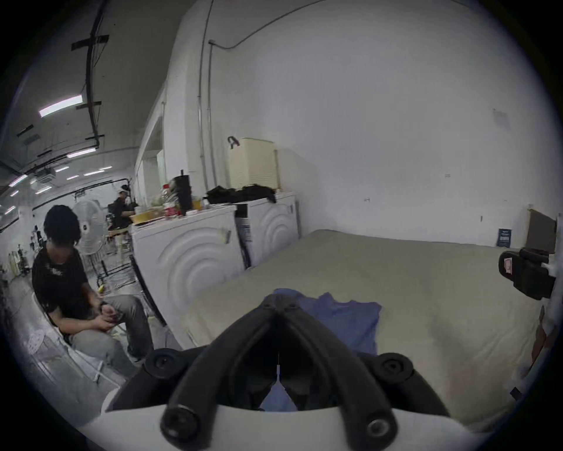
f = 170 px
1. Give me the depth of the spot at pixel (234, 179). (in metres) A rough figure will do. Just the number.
1.33
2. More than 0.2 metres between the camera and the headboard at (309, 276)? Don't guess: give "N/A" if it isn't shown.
N/A
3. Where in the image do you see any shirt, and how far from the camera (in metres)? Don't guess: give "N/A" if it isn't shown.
(341, 317), 0.44 metres
